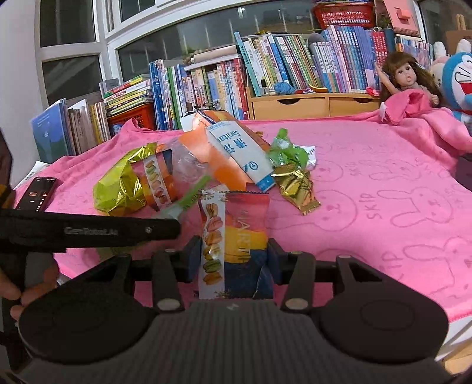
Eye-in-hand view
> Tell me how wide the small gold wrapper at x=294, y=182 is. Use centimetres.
about 3.8 cm
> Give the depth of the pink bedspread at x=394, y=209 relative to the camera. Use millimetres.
about 194 mm
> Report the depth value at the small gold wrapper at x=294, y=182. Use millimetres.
about 240 mm
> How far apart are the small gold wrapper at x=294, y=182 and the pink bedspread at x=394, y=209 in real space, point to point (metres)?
about 0.123 m
